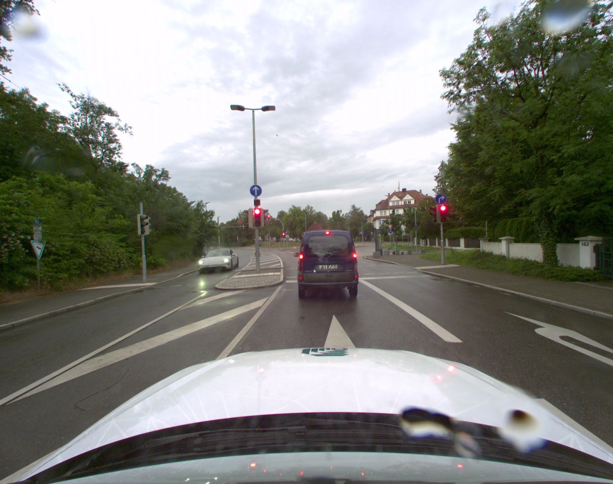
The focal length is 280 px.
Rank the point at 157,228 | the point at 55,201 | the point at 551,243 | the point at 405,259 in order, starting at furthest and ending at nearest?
1. the point at 157,228
2. the point at 405,259
3. the point at 55,201
4. the point at 551,243

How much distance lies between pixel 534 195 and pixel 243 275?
11.6 metres

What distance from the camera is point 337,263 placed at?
7224 mm

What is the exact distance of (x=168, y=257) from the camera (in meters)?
23.3

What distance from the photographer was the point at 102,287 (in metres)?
13.3

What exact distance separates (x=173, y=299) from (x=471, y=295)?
843cm

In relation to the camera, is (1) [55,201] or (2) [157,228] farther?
(2) [157,228]

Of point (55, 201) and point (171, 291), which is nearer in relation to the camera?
point (171, 291)

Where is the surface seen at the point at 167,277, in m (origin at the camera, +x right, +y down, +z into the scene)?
(-7.51, 1.92, 15.81)

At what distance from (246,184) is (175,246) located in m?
13.1

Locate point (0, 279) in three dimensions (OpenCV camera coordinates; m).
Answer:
(-10.77, 1.31, 10.55)

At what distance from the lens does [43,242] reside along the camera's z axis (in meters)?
11.8

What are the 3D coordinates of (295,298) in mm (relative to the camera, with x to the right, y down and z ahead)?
(-263, 1482, 7533)

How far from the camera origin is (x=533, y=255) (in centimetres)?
1060

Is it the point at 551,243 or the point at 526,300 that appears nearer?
the point at 526,300

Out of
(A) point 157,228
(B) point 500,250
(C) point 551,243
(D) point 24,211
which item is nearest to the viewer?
(C) point 551,243

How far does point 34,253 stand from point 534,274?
1897cm

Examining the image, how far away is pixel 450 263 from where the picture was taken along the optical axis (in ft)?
49.2

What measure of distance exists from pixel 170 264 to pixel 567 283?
24.0 metres

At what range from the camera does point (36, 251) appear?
37.8 feet

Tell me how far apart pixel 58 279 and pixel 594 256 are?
1953 cm

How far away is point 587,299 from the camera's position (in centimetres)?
587

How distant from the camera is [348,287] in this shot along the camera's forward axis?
24.9ft
